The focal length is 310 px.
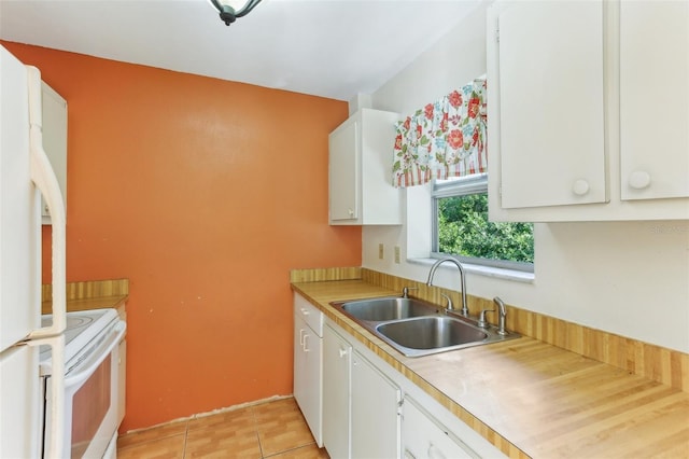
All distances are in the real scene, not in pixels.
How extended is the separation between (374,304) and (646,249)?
4.24 ft

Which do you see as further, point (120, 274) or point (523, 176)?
point (120, 274)

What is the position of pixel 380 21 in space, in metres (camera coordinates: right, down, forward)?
(0.19, -1.10, 1.63)

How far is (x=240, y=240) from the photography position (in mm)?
2295

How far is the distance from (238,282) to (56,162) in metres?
1.26

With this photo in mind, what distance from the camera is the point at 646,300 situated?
3.09 ft

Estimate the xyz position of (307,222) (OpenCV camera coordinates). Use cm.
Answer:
(-30, -6, 250)

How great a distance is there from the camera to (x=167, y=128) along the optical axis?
2115 mm

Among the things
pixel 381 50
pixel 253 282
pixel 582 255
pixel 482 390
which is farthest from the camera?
pixel 253 282

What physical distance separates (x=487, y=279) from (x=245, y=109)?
200 cm

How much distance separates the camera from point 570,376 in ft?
3.09

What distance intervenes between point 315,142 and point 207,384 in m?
1.97

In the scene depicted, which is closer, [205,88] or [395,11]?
[395,11]

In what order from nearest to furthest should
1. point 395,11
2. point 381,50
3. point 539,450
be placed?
1. point 539,450
2. point 395,11
3. point 381,50

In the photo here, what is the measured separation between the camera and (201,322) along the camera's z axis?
7.16 ft

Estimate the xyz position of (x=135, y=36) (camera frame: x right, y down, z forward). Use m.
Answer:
(-1.19, -1.10, 1.76)

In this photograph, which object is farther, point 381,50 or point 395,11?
point 381,50

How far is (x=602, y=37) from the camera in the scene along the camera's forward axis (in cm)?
78

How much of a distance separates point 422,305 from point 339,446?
844 mm

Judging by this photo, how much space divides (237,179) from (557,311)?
2.06 metres

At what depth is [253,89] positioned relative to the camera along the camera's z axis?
92.0 inches

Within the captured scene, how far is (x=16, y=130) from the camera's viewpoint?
66 cm

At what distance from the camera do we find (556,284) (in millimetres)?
1194
